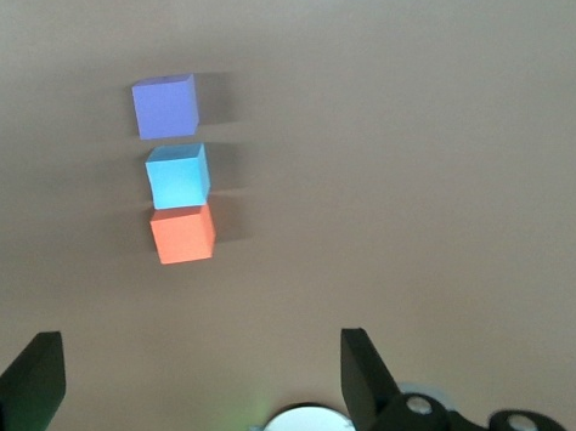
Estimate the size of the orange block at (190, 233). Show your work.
Physical span: about 7.3 cm
Endpoints: (155, 238), (214, 230)
Span in pixels = sqrt((214 - 155)^2 + (238 - 230)^2) = 60 px
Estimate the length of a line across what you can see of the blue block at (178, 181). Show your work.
Physical span: about 7.6 cm
Endpoints: (175, 144), (181, 206)
Span in pixels = sqrt((181 - 175)^2 + (206 - 144)^2) = 62 px
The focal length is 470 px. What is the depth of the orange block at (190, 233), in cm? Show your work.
Depth = focal length * physical span / span in pixels = 470 * 7.3 / 60 = 57.2 cm
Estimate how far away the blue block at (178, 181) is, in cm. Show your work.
Depth = focal length * physical span / span in pixels = 470 * 7.6 / 62 = 57.6 cm
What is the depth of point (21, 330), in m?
0.711
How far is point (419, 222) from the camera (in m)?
0.610
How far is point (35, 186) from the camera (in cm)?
62.4
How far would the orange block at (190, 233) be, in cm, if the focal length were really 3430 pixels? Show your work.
Depth = focal length * physical span / span in pixels = 3430 * 7.3 / 60 = 417.3 cm
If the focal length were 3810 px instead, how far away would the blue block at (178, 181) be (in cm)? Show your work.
Depth = focal length * physical span / span in pixels = 3810 * 7.6 / 62 = 467.0 cm
